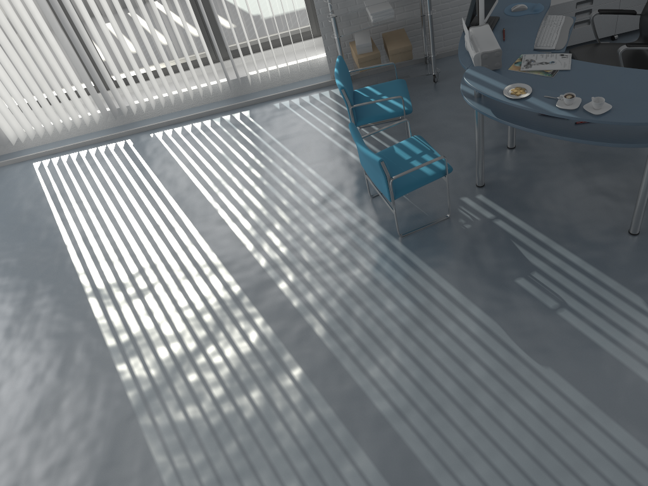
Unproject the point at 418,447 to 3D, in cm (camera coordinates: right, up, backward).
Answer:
(48, -105, -288)

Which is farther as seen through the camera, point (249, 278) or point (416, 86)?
point (416, 86)

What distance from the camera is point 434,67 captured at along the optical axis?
198 inches

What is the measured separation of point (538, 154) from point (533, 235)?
841 mm

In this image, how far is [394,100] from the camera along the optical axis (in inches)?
172

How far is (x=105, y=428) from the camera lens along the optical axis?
3351mm

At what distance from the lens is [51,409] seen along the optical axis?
11.6 feet

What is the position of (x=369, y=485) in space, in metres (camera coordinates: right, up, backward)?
(0.23, -1.21, -2.80)

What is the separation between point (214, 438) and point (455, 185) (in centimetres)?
243

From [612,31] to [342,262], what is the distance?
3333 mm

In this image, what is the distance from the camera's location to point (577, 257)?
348 cm

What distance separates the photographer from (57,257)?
4.57 metres

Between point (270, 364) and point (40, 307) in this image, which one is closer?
point (270, 364)

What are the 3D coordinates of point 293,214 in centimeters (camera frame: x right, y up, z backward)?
(-23, 22, -432)

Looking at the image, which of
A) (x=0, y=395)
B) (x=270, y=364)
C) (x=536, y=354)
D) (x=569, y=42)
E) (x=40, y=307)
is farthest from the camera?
(x=569, y=42)

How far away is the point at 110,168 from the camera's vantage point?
5.32 m

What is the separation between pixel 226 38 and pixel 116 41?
1.09 metres

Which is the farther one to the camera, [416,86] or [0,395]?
[416,86]

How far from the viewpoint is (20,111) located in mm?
5593

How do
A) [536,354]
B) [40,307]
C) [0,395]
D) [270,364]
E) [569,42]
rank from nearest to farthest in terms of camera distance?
[536,354], [270,364], [0,395], [40,307], [569,42]

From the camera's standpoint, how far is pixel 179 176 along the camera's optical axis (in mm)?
4988

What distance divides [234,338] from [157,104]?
3.15 meters

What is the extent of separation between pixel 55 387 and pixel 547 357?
3037 millimetres
